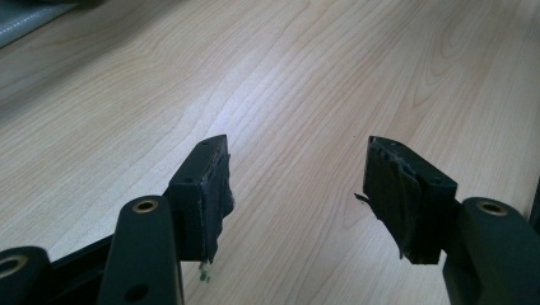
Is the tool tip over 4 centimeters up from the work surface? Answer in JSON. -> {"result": true}
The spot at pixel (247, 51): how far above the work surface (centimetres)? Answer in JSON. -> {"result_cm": 0.0}
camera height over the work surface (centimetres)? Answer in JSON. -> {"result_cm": 17.0}
